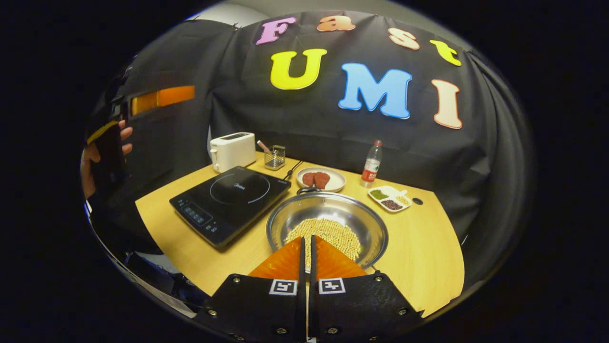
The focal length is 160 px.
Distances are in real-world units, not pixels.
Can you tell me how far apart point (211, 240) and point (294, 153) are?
0.677 meters

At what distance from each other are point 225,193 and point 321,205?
28.2cm

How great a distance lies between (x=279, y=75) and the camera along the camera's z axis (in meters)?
0.660

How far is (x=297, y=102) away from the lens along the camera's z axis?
28.19 inches

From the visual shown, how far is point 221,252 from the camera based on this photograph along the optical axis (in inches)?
10.39

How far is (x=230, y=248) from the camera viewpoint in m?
0.280

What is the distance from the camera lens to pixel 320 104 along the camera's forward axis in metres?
0.682

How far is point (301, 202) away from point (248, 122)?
682 mm

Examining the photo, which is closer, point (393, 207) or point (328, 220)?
point (328, 220)

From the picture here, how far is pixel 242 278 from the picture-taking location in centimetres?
6.4

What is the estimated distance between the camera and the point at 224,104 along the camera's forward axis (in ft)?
2.448

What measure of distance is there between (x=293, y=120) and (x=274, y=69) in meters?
0.376

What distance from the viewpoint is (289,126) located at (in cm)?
78.4

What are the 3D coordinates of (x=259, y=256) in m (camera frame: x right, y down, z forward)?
(-0.101, 0.201, 0.280)

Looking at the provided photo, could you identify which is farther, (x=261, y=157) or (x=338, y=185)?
(x=261, y=157)

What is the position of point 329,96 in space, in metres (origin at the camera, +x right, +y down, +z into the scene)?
(0.117, -0.435, 0.651)

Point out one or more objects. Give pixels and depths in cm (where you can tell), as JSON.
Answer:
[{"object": "pot", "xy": [327, 227], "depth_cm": 38.2}, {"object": "wooden table", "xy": [428, 267]}, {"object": "cooktop", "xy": [231, 200], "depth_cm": 37.3}, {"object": "white toaster", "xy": [233, 150], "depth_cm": 58.1}, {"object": "bottle", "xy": [372, 163], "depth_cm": 58.4}, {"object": "small wire holder", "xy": [275, 157]}]

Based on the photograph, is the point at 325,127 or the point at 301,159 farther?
the point at 301,159
